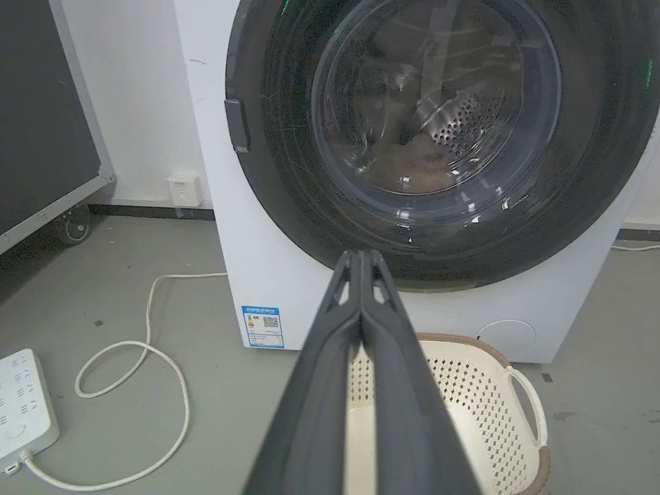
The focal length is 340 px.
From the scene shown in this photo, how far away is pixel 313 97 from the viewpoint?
1.412 feet

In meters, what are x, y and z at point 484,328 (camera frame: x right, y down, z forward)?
(0.282, 0.150, 0.591)

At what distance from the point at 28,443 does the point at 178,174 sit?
814 millimetres

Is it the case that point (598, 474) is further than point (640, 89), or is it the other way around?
point (598, 474)

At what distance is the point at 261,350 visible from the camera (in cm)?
73.0

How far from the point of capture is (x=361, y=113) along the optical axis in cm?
45.6

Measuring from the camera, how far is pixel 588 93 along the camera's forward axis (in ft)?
1.124

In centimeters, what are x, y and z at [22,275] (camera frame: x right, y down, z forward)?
(-86.2, 7.8, 100.2)

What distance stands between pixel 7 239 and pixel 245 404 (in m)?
0.711

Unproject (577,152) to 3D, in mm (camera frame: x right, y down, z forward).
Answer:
(300, -115, 372)

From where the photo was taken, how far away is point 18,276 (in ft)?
3.270

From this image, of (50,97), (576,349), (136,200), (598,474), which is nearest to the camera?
(598,474)

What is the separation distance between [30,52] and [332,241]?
0.951 m

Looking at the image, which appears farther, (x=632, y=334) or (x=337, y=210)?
(x=632, y=334)

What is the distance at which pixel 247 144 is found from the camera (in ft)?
1.391

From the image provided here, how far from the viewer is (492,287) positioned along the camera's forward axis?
0.536 meters

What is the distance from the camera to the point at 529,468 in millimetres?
387

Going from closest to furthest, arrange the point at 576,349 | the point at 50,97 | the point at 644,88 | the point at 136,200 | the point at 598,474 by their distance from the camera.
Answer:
the point at 644,88 < the point at 598,474 < the point at 576,349 < the point at 50,97 < the point at 136,200

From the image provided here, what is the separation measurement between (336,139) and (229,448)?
1.702 feet

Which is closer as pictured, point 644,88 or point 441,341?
point 644,88

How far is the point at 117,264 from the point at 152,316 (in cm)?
29.7

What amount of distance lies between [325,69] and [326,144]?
0.318 ft

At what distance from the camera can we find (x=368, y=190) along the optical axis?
1.665 feet
